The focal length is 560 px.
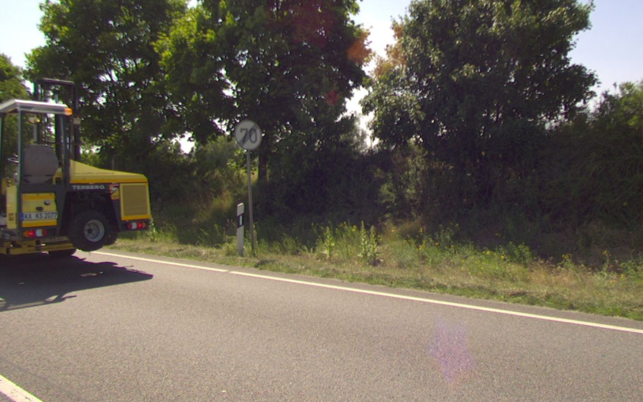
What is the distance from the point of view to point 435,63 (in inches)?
487

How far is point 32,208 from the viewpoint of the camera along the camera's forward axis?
7.96 m

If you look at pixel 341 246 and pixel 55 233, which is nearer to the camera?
pixel 55 233

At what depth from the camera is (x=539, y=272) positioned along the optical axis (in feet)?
29.6

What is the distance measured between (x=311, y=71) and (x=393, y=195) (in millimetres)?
4980

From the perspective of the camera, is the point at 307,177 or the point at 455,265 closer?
the point at 455,265

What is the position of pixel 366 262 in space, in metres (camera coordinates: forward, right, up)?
(10.70, 0.87, -1.14)

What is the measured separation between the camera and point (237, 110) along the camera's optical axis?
701 inches

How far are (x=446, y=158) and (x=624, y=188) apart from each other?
13.2 ft

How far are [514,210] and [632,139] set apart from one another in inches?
106

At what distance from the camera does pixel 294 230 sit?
47.8 feet

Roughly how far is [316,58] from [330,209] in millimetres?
4835

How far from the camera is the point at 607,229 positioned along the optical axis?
1034cm

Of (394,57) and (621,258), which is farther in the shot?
(394,57)

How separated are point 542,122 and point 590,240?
9.82 feet

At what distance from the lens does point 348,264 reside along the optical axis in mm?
10937

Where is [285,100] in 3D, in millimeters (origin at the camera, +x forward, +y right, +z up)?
(16829, -1059, 2953)

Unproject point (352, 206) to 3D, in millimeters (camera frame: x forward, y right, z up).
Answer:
(15430, 884, -131)

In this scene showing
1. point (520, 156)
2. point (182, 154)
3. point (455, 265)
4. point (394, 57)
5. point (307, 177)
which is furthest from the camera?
point (182, 154)

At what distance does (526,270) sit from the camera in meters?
8.51

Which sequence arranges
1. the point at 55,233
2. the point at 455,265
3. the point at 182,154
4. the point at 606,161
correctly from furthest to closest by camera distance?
the point at 182,154 → the point at 606,161 → the point at 455,265 → the point at 55,233

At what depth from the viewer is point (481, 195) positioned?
516 inches

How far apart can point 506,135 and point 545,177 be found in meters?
1.19
